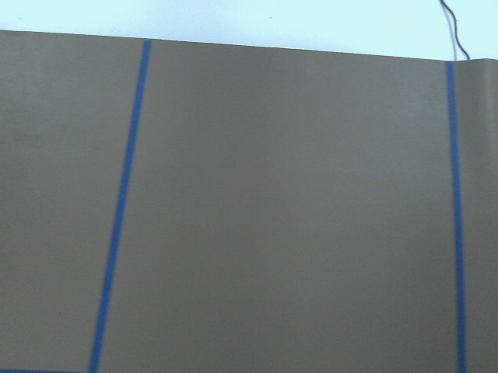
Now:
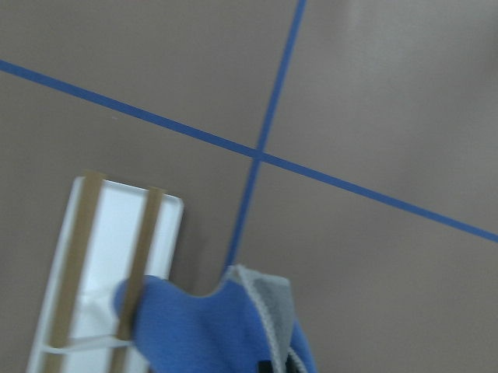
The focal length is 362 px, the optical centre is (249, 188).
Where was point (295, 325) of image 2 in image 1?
out of view
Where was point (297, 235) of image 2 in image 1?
out of view
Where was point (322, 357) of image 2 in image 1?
out of view
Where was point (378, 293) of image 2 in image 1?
out of view
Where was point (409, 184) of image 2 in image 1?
out of view
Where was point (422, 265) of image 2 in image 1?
out of view
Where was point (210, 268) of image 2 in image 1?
out of view
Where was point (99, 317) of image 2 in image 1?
out of view
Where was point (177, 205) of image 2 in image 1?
out of view
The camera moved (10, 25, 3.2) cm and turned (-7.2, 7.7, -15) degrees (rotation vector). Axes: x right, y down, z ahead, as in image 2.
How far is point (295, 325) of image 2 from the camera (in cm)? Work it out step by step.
In image 1: out of view, so can't triangulate
Depth ≈ 20.5 cm
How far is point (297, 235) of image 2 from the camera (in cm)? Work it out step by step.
In image 1: out of view, so can't triangulate
Depth ≈ 42.3 cm
